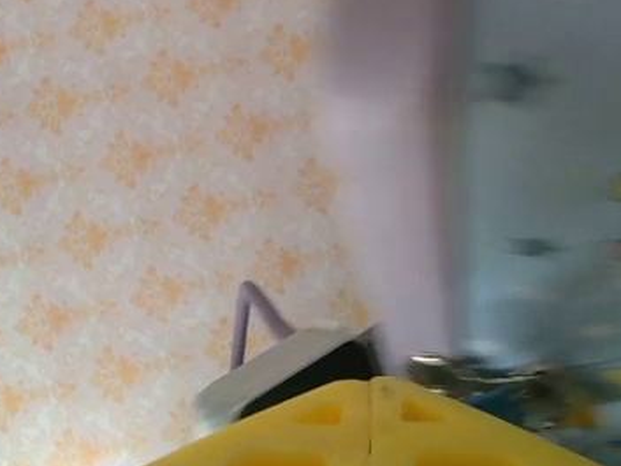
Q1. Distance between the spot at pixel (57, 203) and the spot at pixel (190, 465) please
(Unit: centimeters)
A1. Close to 70.9 centimetres.

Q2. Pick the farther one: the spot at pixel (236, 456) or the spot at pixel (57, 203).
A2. The spot at pixel (57, 203) sits farther back.

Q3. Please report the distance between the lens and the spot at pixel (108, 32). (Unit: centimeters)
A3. 71.6 centimetres from the camera.

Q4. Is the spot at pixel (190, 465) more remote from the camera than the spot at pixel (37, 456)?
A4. No

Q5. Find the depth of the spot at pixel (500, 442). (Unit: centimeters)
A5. Close to 7.4 centimetres.

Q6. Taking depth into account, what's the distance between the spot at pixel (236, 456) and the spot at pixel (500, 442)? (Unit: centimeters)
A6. I'd say 2.8 centimetres.

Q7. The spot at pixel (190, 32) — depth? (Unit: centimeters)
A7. About 71.1 centimetres from the camera.

